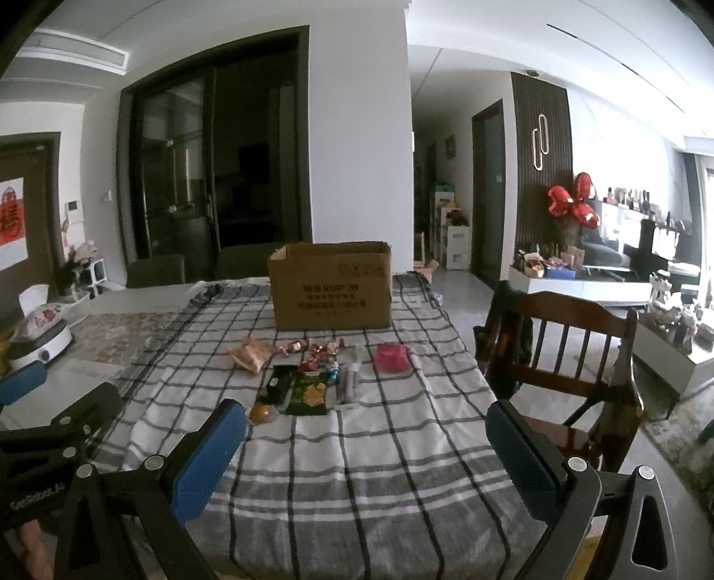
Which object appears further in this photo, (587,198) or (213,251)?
(587,198)

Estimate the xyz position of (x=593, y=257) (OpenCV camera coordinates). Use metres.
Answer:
(2.440, -0.401, 2.294)

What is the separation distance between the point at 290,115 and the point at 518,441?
2.011 meters

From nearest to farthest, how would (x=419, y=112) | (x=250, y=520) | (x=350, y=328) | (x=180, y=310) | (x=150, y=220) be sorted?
(x=250, y=520)
(x=350, y=328)
(x=180, y=310)
(x=150, y=220)
(x=419, y=112)

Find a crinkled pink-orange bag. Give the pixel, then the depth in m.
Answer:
(250, 354), 0.445 m

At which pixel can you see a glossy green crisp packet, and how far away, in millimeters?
(309, 393), 375 millimeters

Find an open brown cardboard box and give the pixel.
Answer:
(331,290)

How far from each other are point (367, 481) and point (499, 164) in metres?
3.335

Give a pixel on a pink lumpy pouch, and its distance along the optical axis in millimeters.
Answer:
(392, 357), 442 millimeters

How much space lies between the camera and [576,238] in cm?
219.8

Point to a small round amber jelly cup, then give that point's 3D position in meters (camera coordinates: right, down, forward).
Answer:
(261, 413), at (-0.124, 0.157, 0.337)

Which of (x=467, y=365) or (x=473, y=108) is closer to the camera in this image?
(x=467, y=365)

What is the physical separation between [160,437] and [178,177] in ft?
6.683

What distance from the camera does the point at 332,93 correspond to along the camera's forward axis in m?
1.445

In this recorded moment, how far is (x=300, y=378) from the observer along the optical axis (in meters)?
0.409

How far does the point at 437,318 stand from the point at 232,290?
0.630 meters

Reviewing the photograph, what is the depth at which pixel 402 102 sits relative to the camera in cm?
146.0

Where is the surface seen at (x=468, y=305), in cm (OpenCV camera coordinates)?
(104.0, 13.5, 259.4)

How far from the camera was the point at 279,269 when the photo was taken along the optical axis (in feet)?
1.766

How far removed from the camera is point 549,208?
7.320 feet

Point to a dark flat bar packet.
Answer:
[277, 388]

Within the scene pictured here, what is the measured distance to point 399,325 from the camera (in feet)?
1.937

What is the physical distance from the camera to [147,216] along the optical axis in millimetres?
1789
